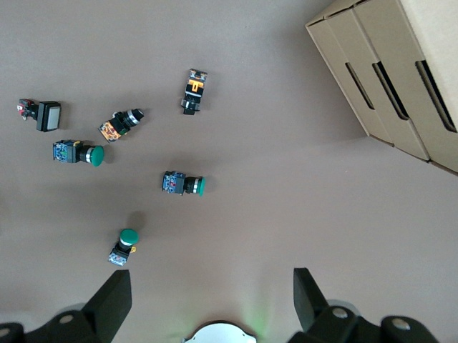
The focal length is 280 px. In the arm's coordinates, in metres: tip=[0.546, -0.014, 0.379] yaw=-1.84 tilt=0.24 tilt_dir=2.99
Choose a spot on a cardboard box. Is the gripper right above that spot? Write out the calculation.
Cardboard box: at (369, 32)
Spot straight below the gripper: (216, 134)
Gap right in the picture ≈ 0.177 m
Gap up in the picture ≈ 0.153 m
Picture right, in the arm's axes = (cos(yaw), sin(yaw)) = (cos(-1.84), sin(-1.84)) = (-0.266, -0.964)
Picture up, in the arm's axes = (-sin(yaw), cos(yaw)) = (0.964, -0.266)
Move = gap right × picture right + gap up × picture up = 0.177 × (-0.266, -0.964) + 0.153 × (0.964, -0.266) = (0.100, -0.211) m
Target = tip + move = (0.546, -0.014) + (0.100, -0.211) = (0.646, -0.225) m
Length of the move = √(0.100² + (-0.211)²) = 0.233 m
Lined up (within 0.02 m)? 0.233 ≥ 0.02, so no
